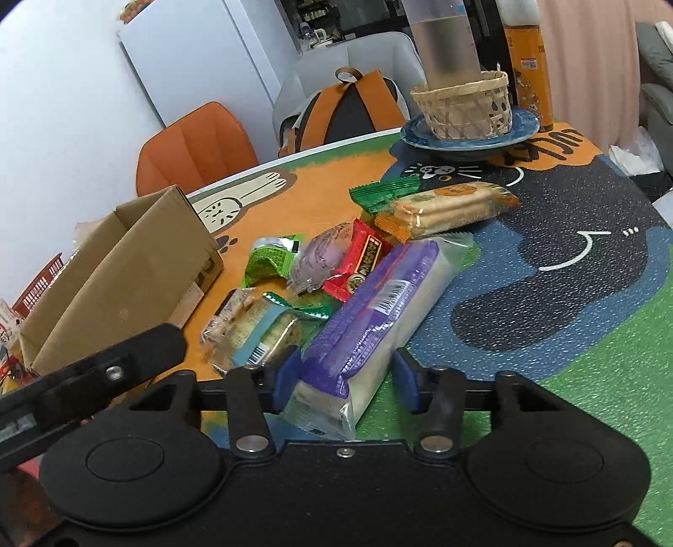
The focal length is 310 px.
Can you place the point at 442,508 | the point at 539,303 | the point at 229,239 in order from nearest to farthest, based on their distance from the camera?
the point at 442,508 → the point at 539,303 → the point at 229,239

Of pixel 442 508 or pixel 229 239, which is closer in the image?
pixel 442 508

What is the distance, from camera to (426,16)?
21.5cm

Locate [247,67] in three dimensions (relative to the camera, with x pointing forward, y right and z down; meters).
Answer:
(0.885, -0.344, -0.740)

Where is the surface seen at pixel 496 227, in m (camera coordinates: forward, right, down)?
(0.220, 0.116, -0.039)

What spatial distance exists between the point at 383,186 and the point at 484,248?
0.090 m

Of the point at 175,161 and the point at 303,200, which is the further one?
the point at 175,161

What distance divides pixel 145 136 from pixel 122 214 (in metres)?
0.984

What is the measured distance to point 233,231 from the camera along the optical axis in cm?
36.7

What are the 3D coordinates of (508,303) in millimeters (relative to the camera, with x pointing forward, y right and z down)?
(171, 98, 15)

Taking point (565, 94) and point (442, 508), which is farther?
point (565, 94)

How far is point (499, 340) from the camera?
0.157 m

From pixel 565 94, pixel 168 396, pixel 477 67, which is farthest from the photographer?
pixel 565 94

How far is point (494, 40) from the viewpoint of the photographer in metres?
1.122

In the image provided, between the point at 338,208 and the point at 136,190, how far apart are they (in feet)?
3.396

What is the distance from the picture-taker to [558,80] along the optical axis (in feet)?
3.319

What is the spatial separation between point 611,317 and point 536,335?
0.176ft

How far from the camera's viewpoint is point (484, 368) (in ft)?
0.488

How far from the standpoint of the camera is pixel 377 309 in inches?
5.70

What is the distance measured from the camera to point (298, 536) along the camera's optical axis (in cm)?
3.5

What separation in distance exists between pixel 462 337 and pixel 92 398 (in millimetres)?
179

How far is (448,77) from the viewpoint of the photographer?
0.830 feet

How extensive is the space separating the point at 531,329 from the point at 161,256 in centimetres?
27.4
